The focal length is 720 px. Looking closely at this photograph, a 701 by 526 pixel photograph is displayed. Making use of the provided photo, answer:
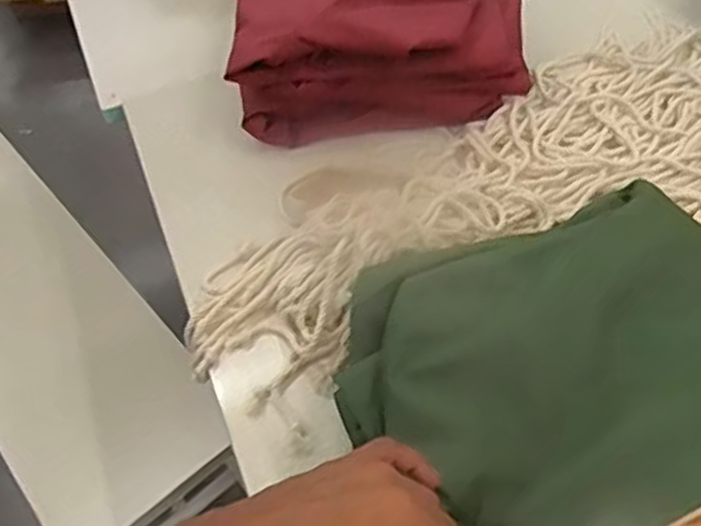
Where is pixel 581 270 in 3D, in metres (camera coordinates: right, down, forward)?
(0.183, 0.005, 0.562)

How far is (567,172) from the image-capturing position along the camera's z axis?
812 mm

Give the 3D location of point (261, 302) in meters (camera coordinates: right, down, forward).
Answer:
(-0.092, 0.040, 0.759)

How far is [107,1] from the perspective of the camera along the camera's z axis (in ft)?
3.732

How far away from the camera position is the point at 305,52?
839 mm

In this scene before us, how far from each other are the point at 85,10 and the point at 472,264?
2.730 feet

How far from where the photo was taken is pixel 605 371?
0.524 m

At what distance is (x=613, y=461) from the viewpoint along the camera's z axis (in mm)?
493

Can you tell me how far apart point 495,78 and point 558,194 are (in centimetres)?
18.0

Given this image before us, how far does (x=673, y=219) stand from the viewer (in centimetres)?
58.4

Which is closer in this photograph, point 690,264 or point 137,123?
point 690,264

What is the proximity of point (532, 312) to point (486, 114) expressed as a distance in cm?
41.0

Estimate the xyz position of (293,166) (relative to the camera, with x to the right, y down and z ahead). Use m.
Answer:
(-0.071, -0.121, 0.900)

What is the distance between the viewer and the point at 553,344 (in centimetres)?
53.7

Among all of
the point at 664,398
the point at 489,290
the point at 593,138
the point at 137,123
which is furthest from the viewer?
the point at 137,123

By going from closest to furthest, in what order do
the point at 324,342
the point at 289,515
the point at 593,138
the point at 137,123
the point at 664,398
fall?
the point at 289,515, the point at 664,398, the point at 324,342, the point at 593,138, the point at 137,123

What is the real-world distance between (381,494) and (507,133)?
610 millimetres

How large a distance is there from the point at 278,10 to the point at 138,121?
263 millimetres

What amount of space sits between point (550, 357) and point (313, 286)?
0.894 feet

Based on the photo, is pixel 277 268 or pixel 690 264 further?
pixel 277 268

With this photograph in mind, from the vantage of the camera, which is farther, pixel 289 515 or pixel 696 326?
pixel 696 326

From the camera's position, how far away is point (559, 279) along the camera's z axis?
56.0cm

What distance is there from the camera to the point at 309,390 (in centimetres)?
70.9
